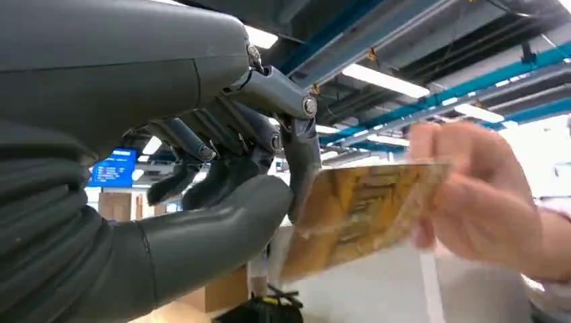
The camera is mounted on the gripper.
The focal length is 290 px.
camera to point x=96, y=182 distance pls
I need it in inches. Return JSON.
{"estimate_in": 198.4}
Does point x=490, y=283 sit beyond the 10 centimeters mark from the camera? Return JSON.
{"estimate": true}
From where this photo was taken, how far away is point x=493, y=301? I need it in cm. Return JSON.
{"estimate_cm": 29.6}
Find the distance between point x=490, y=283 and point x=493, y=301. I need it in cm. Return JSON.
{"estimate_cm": 1.7}
